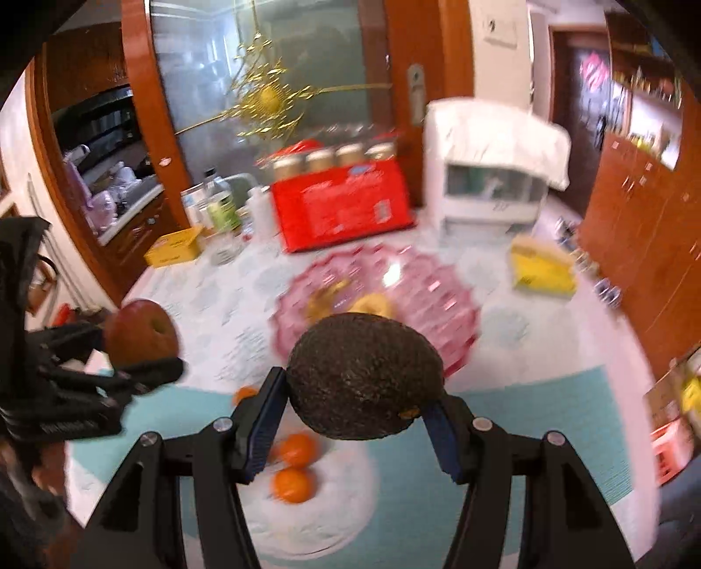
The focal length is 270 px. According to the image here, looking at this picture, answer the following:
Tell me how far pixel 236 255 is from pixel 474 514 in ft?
2.14

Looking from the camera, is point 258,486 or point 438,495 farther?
point 258,486

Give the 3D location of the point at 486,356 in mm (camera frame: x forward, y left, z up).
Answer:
(347, -196, -81)

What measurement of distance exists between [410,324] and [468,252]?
0.23 m

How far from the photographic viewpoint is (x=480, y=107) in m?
0.35

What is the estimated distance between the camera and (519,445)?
0.203ft

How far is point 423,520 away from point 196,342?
44.6 cm

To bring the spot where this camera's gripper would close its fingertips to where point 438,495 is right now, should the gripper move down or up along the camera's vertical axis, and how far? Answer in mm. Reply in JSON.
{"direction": "down", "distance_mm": 181}

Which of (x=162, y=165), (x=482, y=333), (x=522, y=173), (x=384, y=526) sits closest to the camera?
(x=384, y=526)

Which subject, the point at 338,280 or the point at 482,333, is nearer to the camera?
the point at 482,333

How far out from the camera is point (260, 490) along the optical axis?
250 mm

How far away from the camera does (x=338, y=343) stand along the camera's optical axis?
0.289 feet

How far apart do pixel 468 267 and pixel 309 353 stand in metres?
0.47

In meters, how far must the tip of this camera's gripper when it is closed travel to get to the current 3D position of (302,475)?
0.20

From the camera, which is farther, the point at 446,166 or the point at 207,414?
the point at 446,166

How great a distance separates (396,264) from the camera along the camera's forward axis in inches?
17.12

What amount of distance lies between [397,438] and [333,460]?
81 millimetres

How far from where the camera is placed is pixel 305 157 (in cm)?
48.5

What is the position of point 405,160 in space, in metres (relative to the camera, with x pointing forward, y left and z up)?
(0.583, -0.131, 0.344)

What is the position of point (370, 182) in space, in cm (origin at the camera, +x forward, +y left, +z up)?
(50.6, -3.9, 24.2)

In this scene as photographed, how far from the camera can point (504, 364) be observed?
13.13 inches

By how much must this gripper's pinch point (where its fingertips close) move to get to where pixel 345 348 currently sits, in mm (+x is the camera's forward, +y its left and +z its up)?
(-44, 3, 21)

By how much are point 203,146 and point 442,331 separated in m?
0.75

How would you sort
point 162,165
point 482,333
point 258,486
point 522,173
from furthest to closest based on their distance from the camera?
point 162,165 → point 522,173 → point 482,333 → point 258,486

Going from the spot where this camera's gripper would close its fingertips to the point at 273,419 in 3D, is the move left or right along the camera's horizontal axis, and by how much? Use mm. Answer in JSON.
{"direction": "left", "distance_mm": 29}

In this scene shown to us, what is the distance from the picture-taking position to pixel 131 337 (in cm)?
12.6

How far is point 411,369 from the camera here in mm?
74
